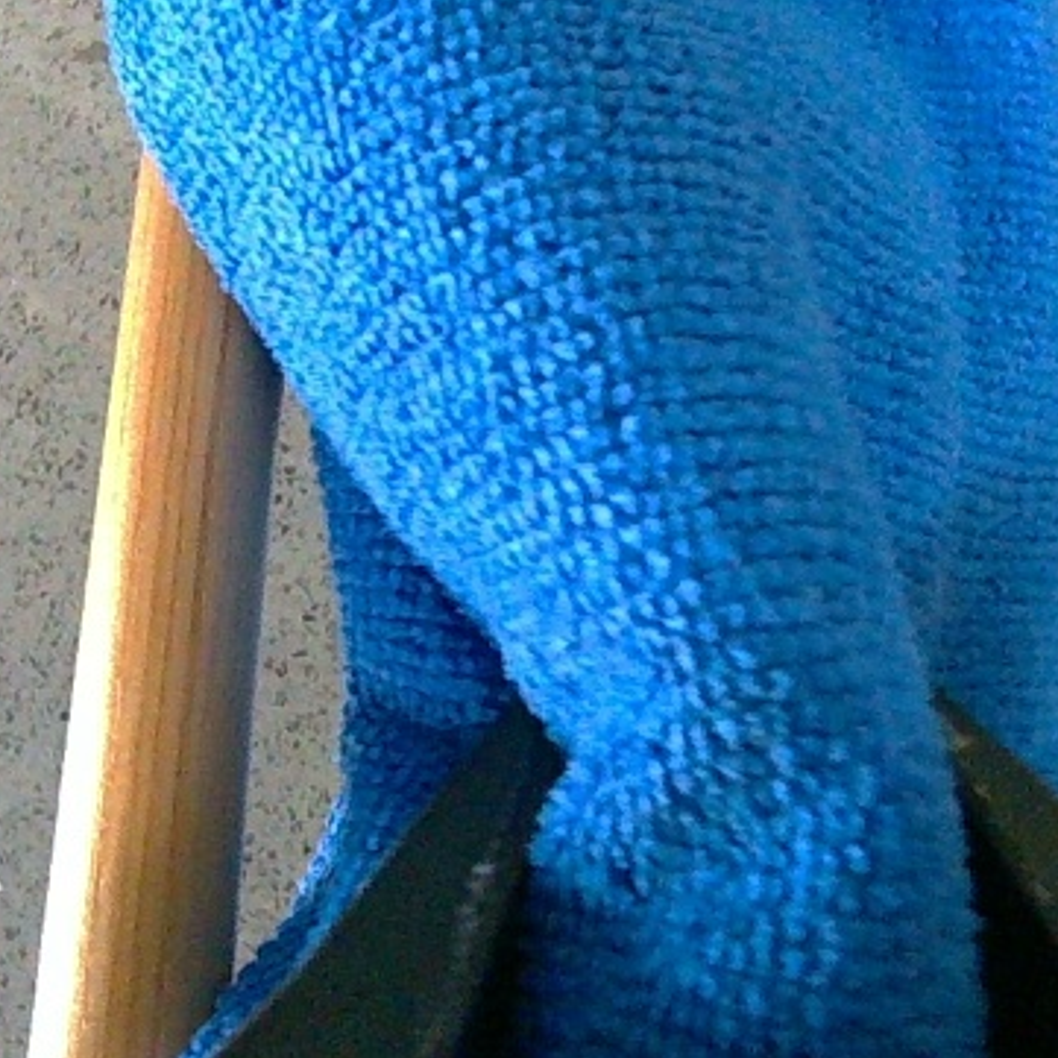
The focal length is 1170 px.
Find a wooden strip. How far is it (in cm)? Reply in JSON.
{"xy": [148, 845], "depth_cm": 9.0}
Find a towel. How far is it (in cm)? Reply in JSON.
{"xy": [602, 112], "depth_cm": 7.6}
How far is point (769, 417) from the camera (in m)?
0.07
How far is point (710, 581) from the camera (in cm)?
6.9
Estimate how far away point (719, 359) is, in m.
0.07
